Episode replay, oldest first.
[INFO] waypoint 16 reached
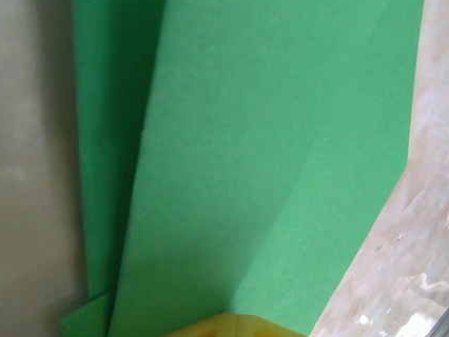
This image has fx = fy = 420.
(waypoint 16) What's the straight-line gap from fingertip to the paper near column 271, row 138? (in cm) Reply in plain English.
Distance from the fingertips to the paper near column 271, row 138: 4.6 cm.
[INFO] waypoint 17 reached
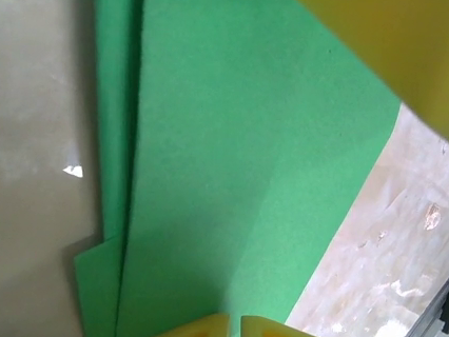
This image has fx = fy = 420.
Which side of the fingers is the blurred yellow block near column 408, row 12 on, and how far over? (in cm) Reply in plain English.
I need to move sideways to line up with the blurred yellow block near column 408, row 12, and the move is 1.6 cm right.
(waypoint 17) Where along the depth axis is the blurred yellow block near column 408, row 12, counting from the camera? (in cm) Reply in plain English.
As far as I can tell, the blurred yellow block near column 408, row 12 is 3.9 cm from the camera.
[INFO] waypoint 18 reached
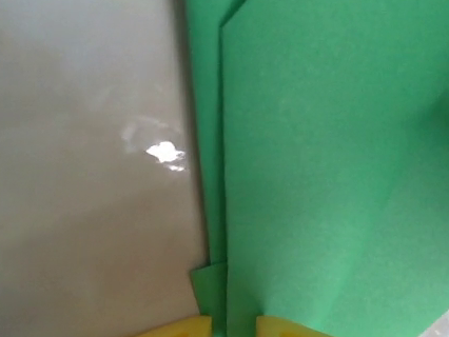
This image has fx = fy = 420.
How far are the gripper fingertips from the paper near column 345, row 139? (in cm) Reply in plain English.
The paper near column 345, row 139 sits 5.0 cm from the gripper's fingertips.
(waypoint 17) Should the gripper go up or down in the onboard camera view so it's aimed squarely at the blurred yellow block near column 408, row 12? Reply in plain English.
To point straight at the blurred yellow block near column 408, row 12, the robot's hand shifts in its camera picture up.
